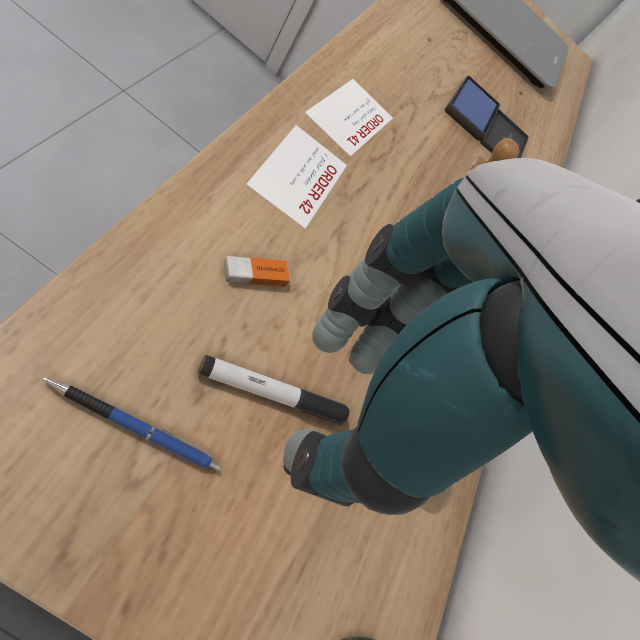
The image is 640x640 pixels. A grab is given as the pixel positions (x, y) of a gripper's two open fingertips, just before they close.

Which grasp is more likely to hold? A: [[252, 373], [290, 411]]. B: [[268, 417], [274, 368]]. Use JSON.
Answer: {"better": "B", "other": "too_narrow"}

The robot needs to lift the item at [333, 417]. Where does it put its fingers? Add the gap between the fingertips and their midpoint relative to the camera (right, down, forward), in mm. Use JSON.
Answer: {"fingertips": [[269, 414], [278, 373]], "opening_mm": 38, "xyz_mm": [-39, 63, 445]}

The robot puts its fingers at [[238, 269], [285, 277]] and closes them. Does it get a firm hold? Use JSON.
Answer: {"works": false, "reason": "finger_hits_object"}

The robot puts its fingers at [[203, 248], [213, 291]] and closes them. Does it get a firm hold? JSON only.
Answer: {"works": false, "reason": "misses"}

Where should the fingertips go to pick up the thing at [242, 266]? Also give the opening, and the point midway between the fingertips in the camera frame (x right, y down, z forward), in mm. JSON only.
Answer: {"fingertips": [[252, 253], [258, 294]], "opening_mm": 45, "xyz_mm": [-61, -44, 490]}

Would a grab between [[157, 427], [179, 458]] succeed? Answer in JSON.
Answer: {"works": false, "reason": "too_narrow"}

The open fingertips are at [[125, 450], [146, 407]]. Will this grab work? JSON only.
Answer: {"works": true}

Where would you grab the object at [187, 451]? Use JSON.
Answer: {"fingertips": [[122, 447], [144, 408]]}

